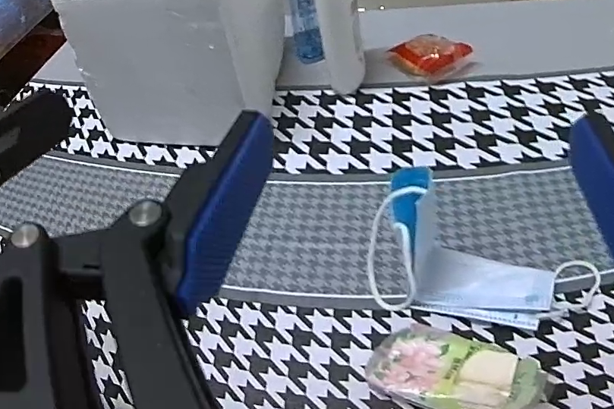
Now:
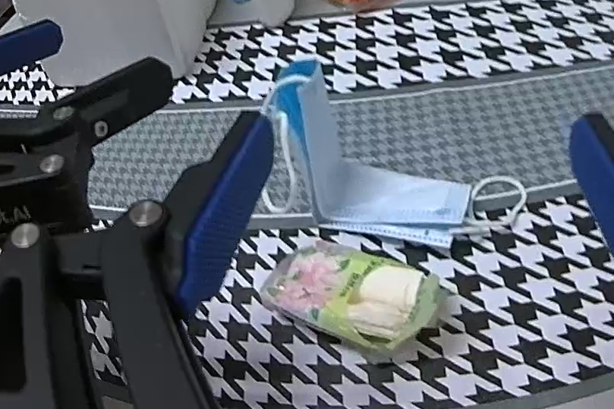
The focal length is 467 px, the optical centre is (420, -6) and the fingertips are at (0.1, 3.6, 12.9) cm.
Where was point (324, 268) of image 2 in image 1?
[425, 352]
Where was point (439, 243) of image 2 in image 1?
[527, 325]
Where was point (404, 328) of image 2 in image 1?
[506, 406]
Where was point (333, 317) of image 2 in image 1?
[440, 398]
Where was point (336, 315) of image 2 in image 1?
[443, 396]
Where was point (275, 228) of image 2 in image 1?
[368, 309]
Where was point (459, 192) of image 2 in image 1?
[545, 279]
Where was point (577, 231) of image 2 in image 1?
out of view
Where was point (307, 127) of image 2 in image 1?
[417, 231]
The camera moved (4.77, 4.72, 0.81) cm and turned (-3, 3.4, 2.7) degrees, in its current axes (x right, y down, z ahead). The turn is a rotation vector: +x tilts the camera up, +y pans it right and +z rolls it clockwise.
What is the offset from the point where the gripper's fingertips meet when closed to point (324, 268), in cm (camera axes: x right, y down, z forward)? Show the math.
Match in image 1: (425, 352)
Lens distortion: too large to triangulate
Estimated depth ≈ 20.0 cm
Right of the camera ≈ -4.8 cm
Down from the camera ≈ 13.6 cm
Offset = (right, down, depth) - fingertips = (-4.8, 13.6, 20.0) - (0.1, 3.6, 12.9) = (-4.9, 10.0, 7.1) cm
Between the fingers? no
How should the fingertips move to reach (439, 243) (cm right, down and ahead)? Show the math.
Match in image 1: (527, 325)
Lens distortion: too large to triangulate
Estimated depth ≈ 22.0 cm
Right of the camera ≈ 1.0 cm
Down from the camera ≈ 13.0 cm
Offset = (right, down, depth) - fingertips = (1.0, 13.0, 22.0) - (0.1, 3.6, 12.9) = (0.9, 9.4, 9.1) cm
Between the fingers? no
